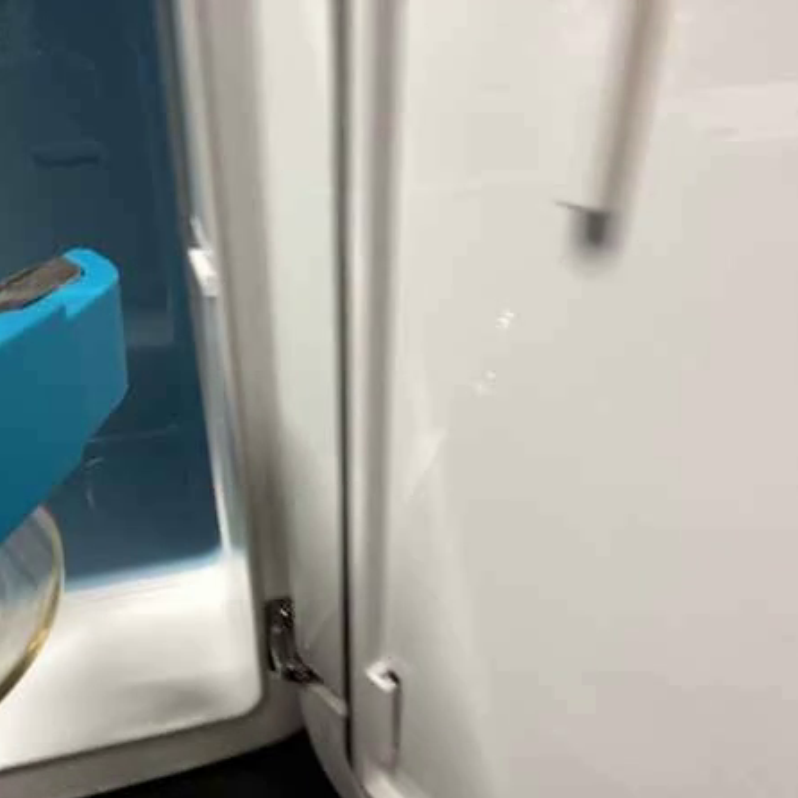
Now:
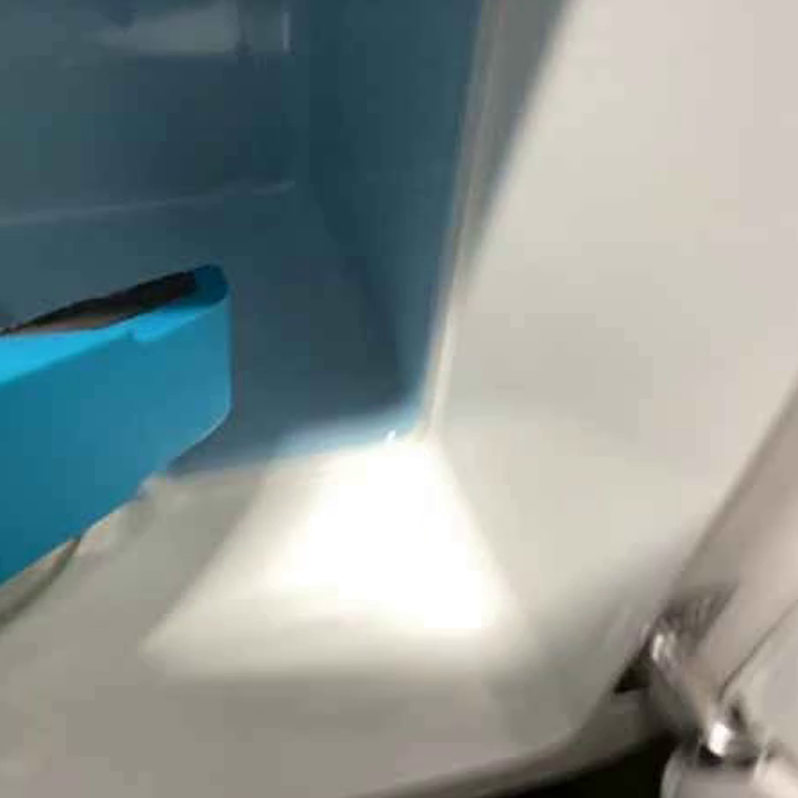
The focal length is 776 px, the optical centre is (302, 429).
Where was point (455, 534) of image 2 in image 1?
[225, 609]
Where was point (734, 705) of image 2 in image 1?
[294, 651]
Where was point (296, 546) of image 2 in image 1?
[137, 620]
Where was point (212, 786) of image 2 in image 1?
[70, 730]
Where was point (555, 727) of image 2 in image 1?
[248, 693]
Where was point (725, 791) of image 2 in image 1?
[306, 702]
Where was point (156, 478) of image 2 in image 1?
[65, 590]
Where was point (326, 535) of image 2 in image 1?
[155, 614]
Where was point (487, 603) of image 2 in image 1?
[232, 641]
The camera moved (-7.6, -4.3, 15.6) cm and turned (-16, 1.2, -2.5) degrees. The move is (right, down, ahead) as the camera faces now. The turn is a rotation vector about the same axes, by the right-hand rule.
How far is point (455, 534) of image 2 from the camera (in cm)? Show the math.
In image 1: (225, 609)
Lens distortion: small
Corrected for the turn = (225, 609) rotated by (16, -1.2, 2.5) degrees = (208, 386)
Disparity in x = 208 - 455 = -247 px
Pixels from centre = 208 - 302 = -94 px
Depth = (focal length * move right - pixels from centre * move ahead) / disparity = (776 * (-7.6) - (-94) * 15.6) / (-247) = (-5897.6 - (-1466.4)) / (-247) = -4431.2 / (-247) = 17.9 cm
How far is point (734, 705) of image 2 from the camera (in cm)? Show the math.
In image 1: (294, 651)
Lens distortion: small
Corrected for the turn = (294, 651) rotated by (16, -1.2, 2.5) degrees = (274, 428)
Disparity in x = 274 - 734 = -460 px
Pixels from centre = 274 - 302 = -28 px
Depth = (focal length * move right - pixels from centre * move ahead) / disparity = (776 * (-7.6) - (-28) * 15.6) / (-460) = (-5897.6 - (-436.8)) / (-460) = -5460.8 / (-460) = 11.9 cm
